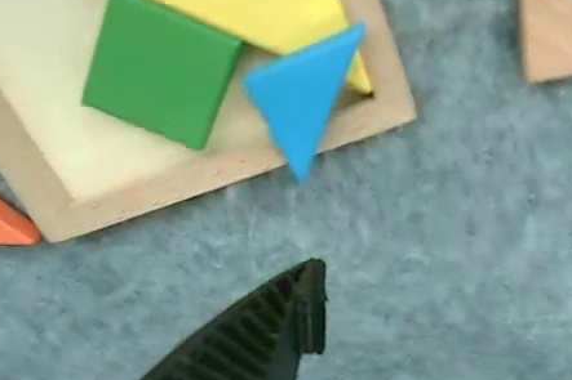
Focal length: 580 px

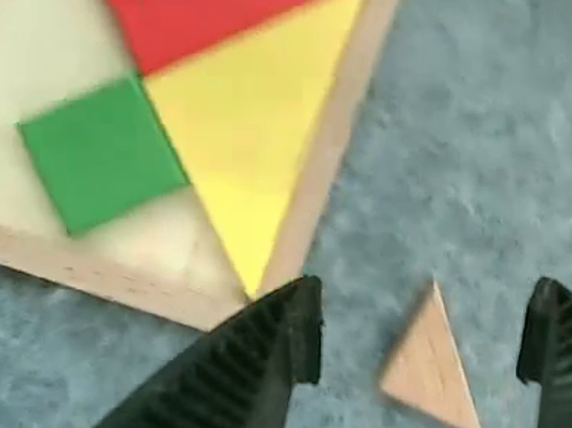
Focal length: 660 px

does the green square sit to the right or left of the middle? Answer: Left
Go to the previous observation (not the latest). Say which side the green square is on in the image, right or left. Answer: Left
